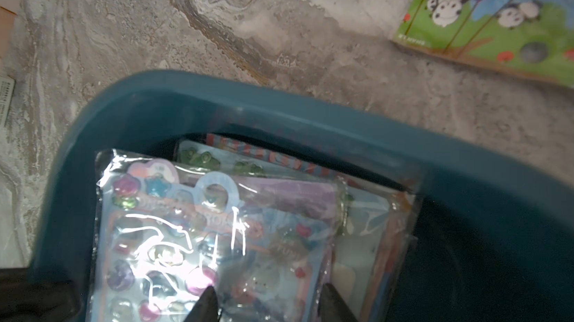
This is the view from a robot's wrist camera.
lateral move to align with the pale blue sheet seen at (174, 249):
Left by 4 centimeters.
